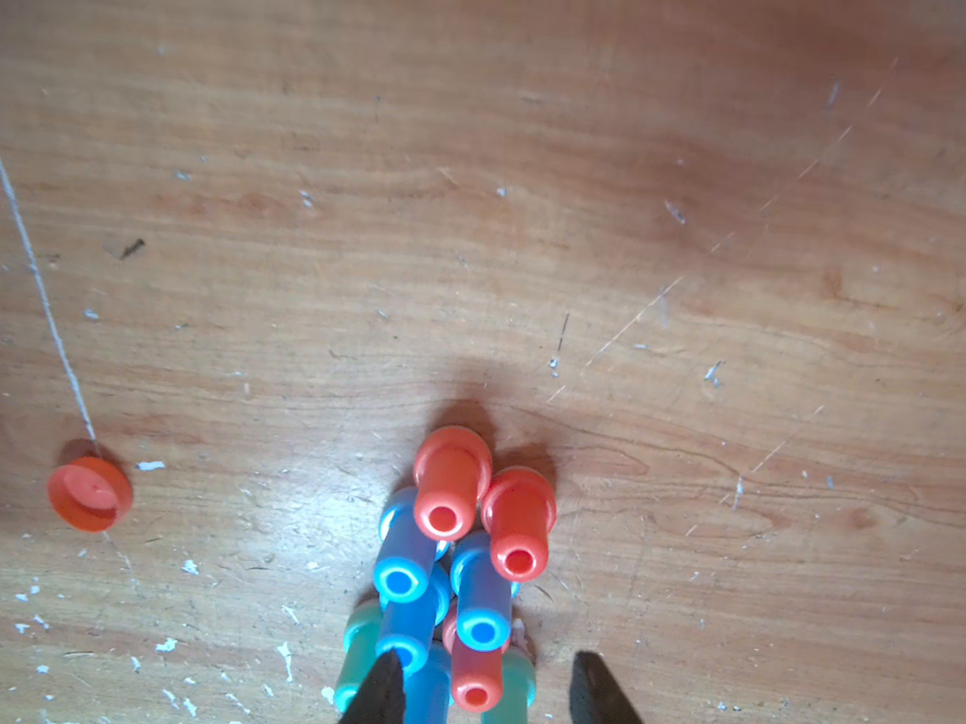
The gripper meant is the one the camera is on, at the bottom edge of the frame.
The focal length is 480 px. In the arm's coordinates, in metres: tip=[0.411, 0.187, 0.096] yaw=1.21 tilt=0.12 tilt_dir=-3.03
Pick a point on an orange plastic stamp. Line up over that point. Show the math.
Orange plastic stamp: pixel (520, 500)
Going straight down, the gripper lands at: (502, 525)
Error right in the picture ≈ 0.004 m
Error up in the picture ≈ 0.003 m
Picture right, in the arm's axes = (cos(yaw), sin(yaw)) = (cos(1.21), sin(1.21)) = (0.353, 0.936)
Picture up, in the arm's axes = (-sin(yaw), cos(yaw)) = (-0.936, 0.353)
Move = error right × picture right + error up × picture up = 0.004 × (0.353, 0.936) + 0.003 × (-0.936, 0.353) = (-0.001, 0.005) m
Target = tip + move = (0.411, 0.187) + (-0.001, 0.005) = (0.410, 0.192) m
Length of the move = √((-0.001)² + 0.005²) = 0.005 m
Lined up already (within 0.02 m)? 0.005 < 0.02, so yes
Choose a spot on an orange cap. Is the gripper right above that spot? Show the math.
Orange cap: pixel (87, 486)
Going straight down, the gripper lands at: (502, 525)
Error right in the picture ≈ -0.157 m
Error up in the picture ≈ -0.007 m (measured parallel to the ground, though from here the point appears above the landing spot)
Picture right, in the arm's axes = (cos(yaw), sin(yaw)) = (cos(1.21), sin(1.21)) = (0.353, 0.936)
Picture up, in the arm's axes = (-sin(yaw), cos(yaw)) = (-0.936, 0.353)
Move = error right × picture right + error up × picture up = -0.157 × (0.353, 0.936) + (-0.007) × (-0.936, 0.353) = (-0.049, -0.149) m
Target = tip + move = (0.411, 0.187) + (-0.049, -0.149) = (0.362, 0.038) m
Length of the move = √((-0.049)² + (-0.149)²) = 0.157 m
Lined up (within 0.02 m)? 0.157 ≥ 0.02, so no
